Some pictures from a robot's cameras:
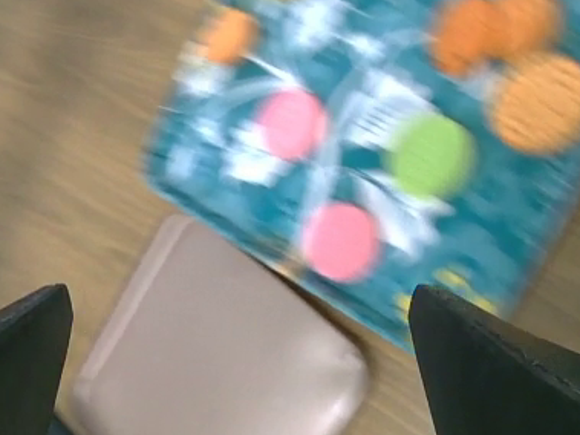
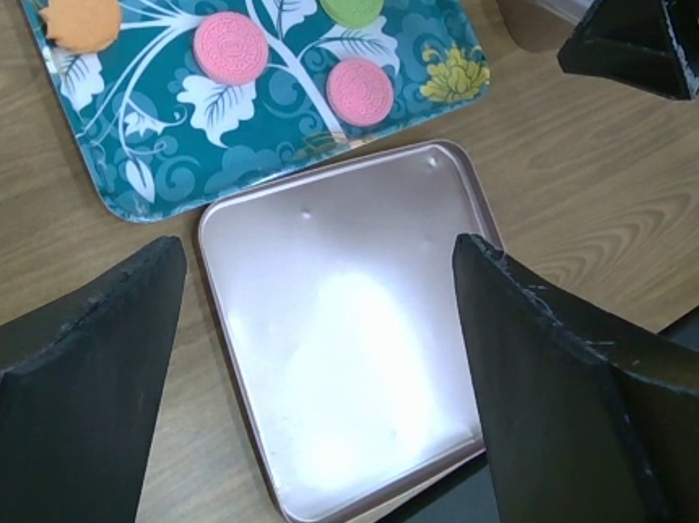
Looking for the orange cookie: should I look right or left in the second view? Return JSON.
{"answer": "left"}
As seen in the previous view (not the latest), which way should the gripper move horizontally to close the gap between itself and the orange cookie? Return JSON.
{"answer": "right"}
